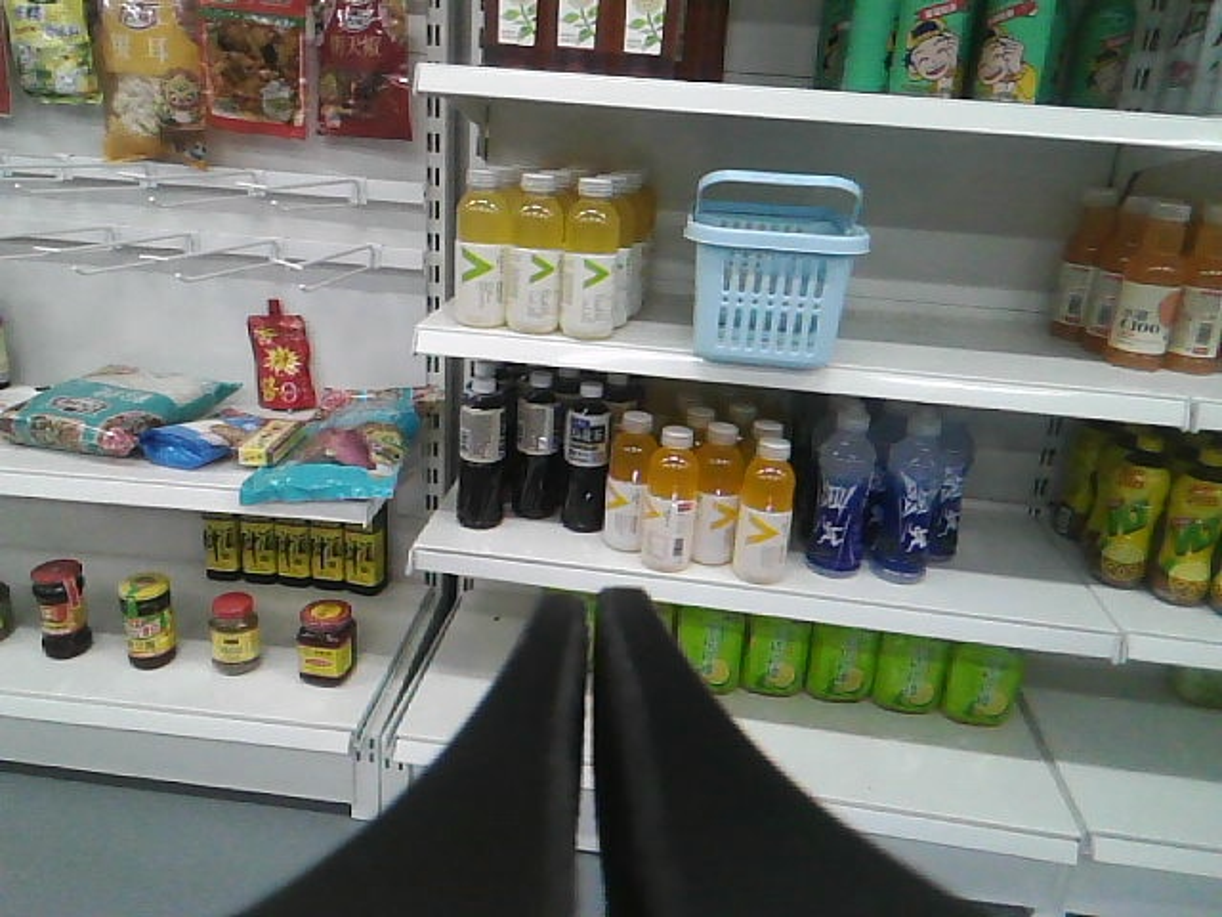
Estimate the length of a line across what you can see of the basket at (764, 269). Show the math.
Physical size ≈ 16.4 cm
Opposite edges: (696, 266), (850, 274)
Apparent size = √((850 − 696)² + (274 − 266)²) = 154 px
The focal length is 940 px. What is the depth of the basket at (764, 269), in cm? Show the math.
Depth = focal length × physical size ÷ apparent size = 940 × 16.4 ÷ 154 = 100.1 cm
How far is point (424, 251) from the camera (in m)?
1.43
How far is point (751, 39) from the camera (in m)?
1.28
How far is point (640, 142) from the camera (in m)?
1.36
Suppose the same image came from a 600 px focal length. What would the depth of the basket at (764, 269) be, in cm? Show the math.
Depth = focal length × physical size ÷ apparent size = 600 × 16.4 ÷ 154 = 63.9 cm
